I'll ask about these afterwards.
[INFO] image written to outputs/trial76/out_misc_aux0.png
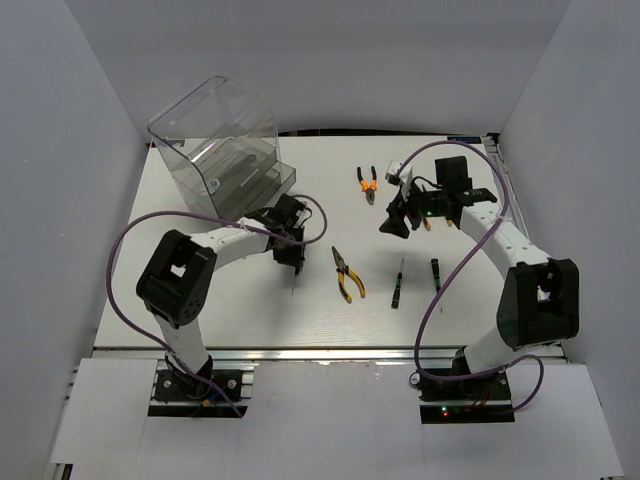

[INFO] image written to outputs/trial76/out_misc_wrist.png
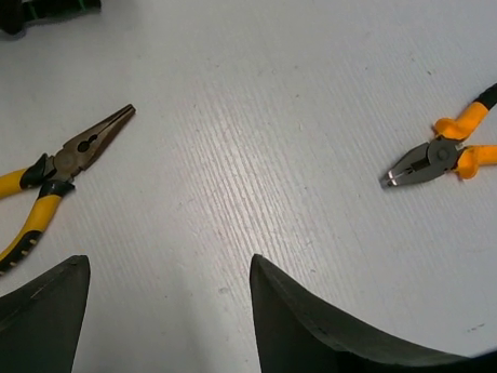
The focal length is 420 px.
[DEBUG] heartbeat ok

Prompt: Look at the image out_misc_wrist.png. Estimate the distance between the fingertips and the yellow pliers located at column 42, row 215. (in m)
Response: about 0.166 m

